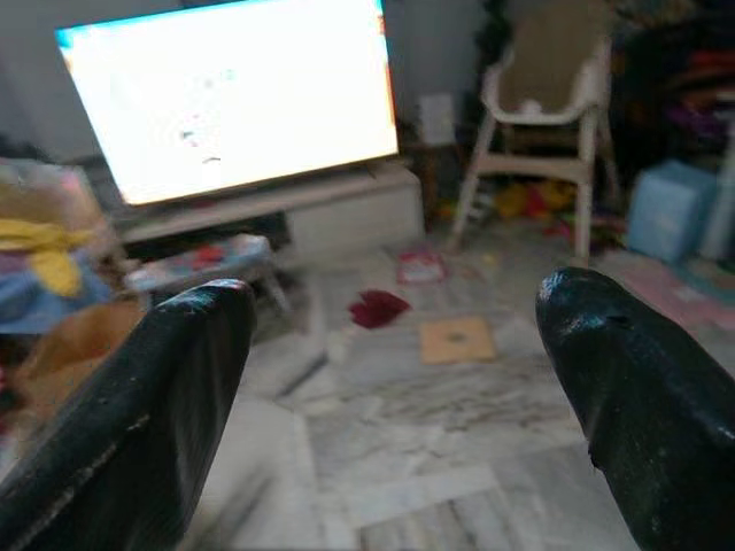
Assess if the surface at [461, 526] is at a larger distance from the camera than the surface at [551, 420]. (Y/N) N
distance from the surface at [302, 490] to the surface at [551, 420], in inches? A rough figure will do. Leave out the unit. 24
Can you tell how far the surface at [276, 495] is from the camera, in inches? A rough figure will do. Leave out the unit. 40
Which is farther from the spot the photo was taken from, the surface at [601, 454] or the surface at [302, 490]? surface at [302, 490]
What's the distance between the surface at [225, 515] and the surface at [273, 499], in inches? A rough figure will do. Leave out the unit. 4
